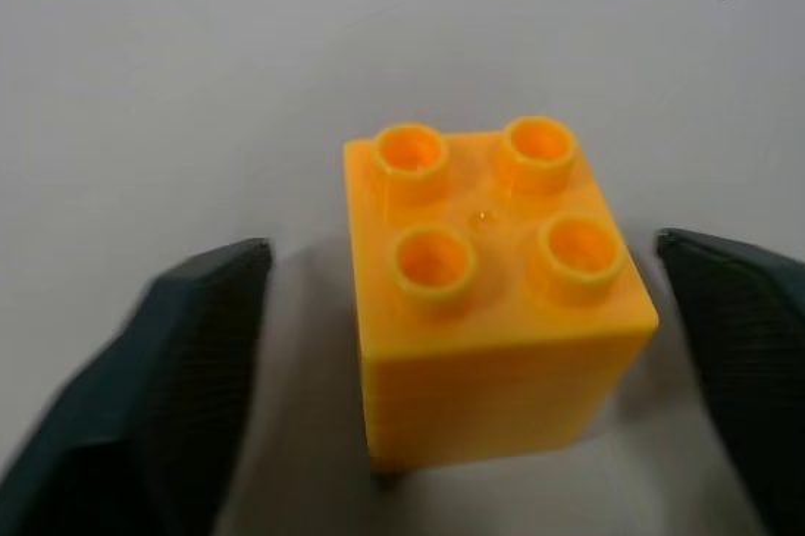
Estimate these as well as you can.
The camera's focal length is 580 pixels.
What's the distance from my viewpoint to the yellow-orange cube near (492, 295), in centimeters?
7.1

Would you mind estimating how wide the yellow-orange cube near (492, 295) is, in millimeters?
36

